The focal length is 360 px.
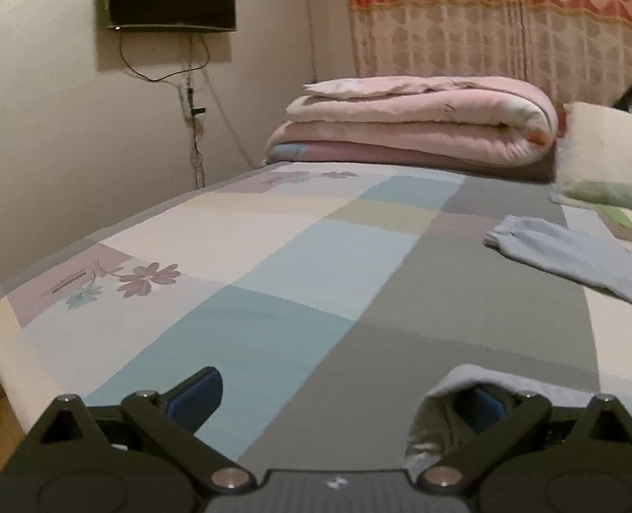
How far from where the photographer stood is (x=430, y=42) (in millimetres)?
2095

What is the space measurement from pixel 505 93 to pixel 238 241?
0.754 metres

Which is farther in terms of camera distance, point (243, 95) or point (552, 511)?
point (243, 95)

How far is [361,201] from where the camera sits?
718 mm

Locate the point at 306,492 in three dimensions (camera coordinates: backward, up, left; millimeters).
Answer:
(-51, -39, 2)

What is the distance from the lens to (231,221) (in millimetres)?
686

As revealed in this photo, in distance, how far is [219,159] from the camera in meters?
1.745

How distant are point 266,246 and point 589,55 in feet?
8.085

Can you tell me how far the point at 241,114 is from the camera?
183.3 centimetres

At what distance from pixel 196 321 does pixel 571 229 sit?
1.894ft

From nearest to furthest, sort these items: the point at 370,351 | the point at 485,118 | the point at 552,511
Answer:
the point at 552,511
the point at 370,351
the point at 485,118

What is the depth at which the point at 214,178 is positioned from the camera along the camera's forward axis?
1.727 m

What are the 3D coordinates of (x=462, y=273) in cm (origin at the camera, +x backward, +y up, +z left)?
(-41.9, -1.9, -17.8)

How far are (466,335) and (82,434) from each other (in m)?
0.320

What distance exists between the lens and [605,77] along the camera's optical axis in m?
1.570

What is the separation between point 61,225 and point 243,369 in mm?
1209

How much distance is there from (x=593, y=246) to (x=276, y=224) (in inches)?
21.24

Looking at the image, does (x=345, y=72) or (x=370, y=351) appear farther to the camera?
(x=345, y=72)

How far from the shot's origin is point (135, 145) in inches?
52.56

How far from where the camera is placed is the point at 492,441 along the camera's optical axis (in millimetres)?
68

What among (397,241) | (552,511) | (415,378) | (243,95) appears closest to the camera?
(552,511)

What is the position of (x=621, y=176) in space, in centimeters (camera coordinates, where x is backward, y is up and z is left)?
(-58.7, 20.1, -67.9)
